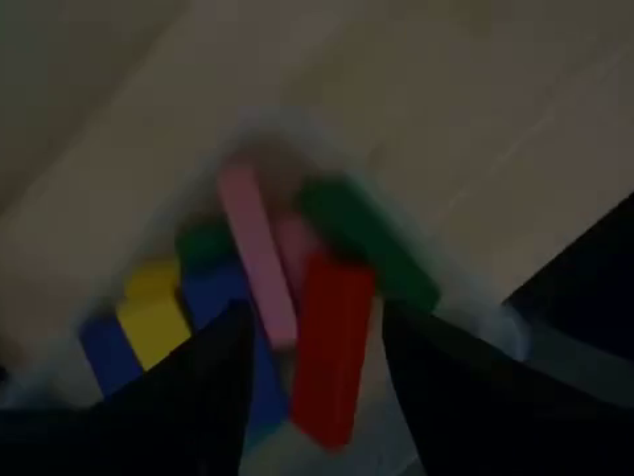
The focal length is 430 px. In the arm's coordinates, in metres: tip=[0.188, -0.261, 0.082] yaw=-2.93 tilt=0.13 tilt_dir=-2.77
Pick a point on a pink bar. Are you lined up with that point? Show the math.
Pink bar: pixel (252, 251)
Where the gripper would land: (289, 239)
Gap right in the picture ~ -0.014 m
Gap up in the picture ~ 0.000 m
Picture right, in the arm's axes = (cos(yaw), sin(yaw)) = (cos(-2.93), sin(-2.93)) = (-0.978, -0.210)
Picture up, in the arm's axes = (-sin(yaw), cos(yaw)) = (0.210, -0.978)
Move = gap right * picture right + gap up * picture up = -0.014 * (-0.978, -0.210) + 0.000 * (0.210, -0.978) = (0.014, 0.003) m
Target = tip + move = (0.188, -0.261) + (0.014, 0.003) = (0.202, -0.258) m
Distance to move = sqrt(0.014**2 + 0.003**2) = 0.014 m
Lined up (within 0.02 m)? 0.014 < 0.02, so yes
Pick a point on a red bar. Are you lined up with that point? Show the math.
Red bar: pixel (328, 347)
Where the gripper would land: (289, 239)
Gap right in the picture ~ 0.012 m
Gap up in the picture ~ -0.035 m
Picture right, in the arm's axes = (cos(yaw), sin(yaw)) = (cos(-2.93), sin(-2.93)) = (-0.978, -0.210)
Picture up, in the arm's axes = (-sin(yaw), cos(yaw)) = (0.210, -0.978)
Move = gap right * picture right + gap up * picture up = 0.012 * (-0.978, -0.210) + (-0.035) * (0.210, -0.978) = (-0.019, 0.032) m
Target = tip + move = (0.188, -0.261) + (-0.019, 0.032) = (0.169, -0.229) m
Distance to move = sqrt((-0.019)**2 + 0.032**2) = 0.037 m
Lined up (within 0.02 m)? 0.037 >= 0.02, so no
